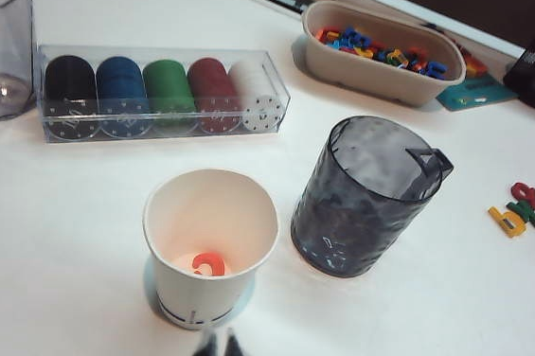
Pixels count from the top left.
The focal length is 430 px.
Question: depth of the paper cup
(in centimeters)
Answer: approx. 27.3 cm

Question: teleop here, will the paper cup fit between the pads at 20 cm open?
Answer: yes

